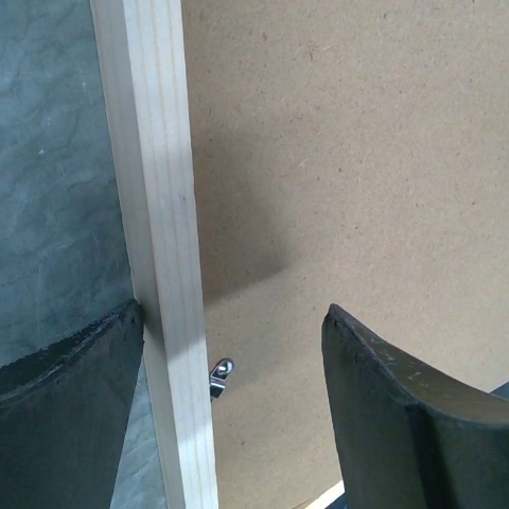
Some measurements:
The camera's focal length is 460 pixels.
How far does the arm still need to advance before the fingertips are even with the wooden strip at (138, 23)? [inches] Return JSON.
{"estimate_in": 1.1}

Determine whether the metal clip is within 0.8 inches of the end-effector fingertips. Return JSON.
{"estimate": false}

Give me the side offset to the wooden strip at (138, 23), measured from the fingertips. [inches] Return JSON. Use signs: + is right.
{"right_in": -0.8}

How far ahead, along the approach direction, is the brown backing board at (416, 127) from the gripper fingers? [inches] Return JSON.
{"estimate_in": 3.1}

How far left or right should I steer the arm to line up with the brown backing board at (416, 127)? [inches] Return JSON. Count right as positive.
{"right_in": 2.9}

